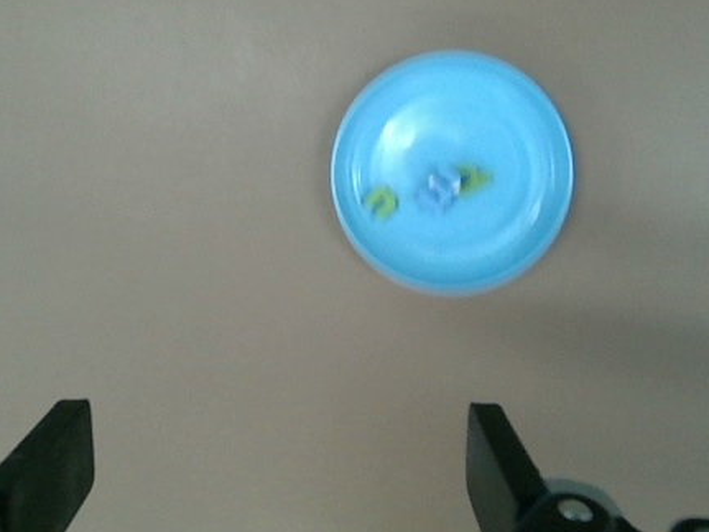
Quick one: is the blue plate under 9 cm wide?
=> No
Give me the depth of the blue plate. (in centimeters) Number only.
=> 55.3
